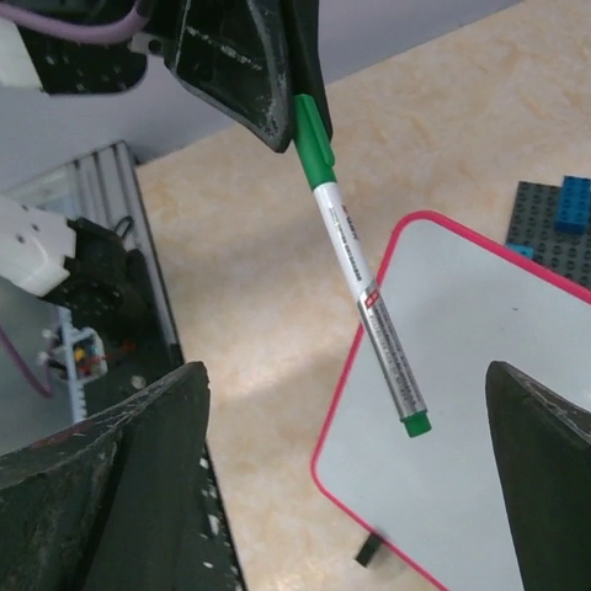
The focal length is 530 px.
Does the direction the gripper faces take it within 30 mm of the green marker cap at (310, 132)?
Yes

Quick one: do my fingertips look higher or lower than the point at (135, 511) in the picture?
Higher

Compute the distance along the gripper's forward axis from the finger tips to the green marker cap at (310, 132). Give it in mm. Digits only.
102

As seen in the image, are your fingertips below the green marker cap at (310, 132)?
Yes

